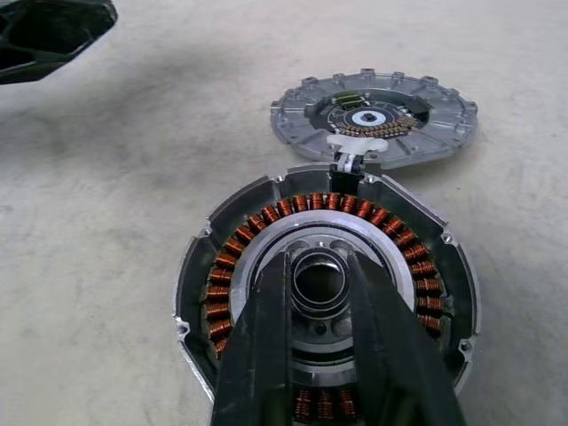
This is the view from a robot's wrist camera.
[request] Find the distance between the motor housing @ 232,251 and the camera.
[reply] 12.0 cm.
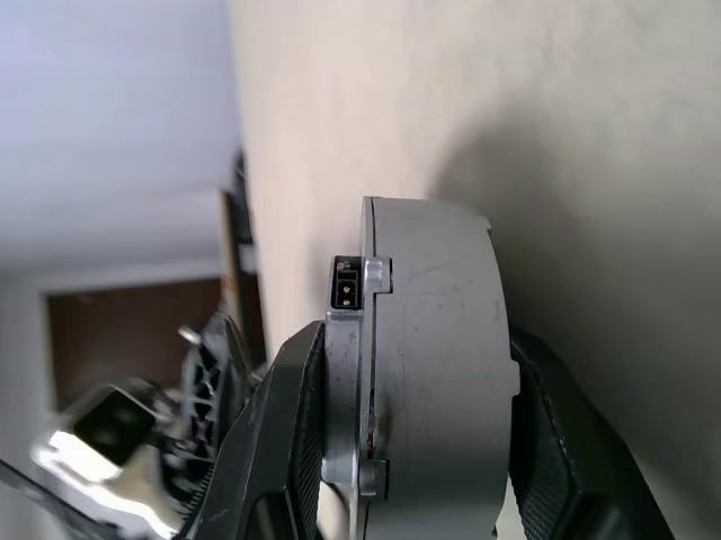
[request] Find the distance between the lid @ 348,371 and the camera.
[reply] 7.9 cm.
